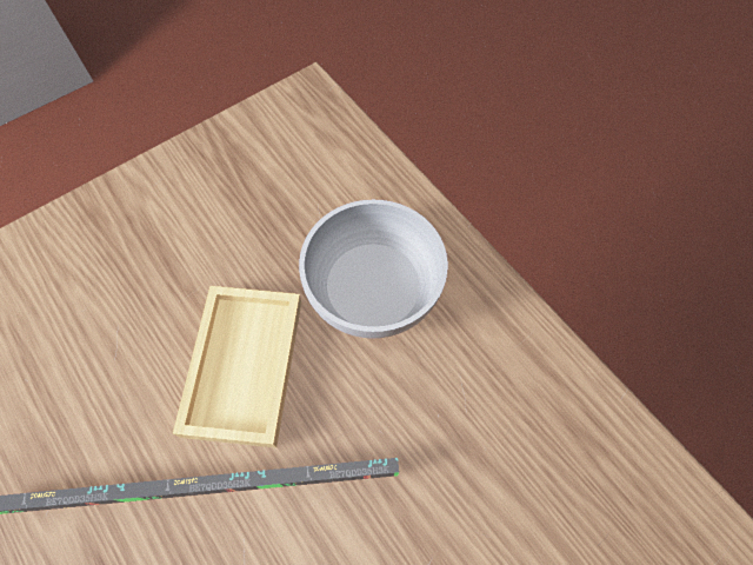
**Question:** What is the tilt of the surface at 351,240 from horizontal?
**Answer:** around 53 deg

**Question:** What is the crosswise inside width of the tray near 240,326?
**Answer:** around 55 millimeters

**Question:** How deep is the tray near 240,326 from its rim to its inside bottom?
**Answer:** around 10 millimeters

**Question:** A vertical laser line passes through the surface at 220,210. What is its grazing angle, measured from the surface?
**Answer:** around 90 deg

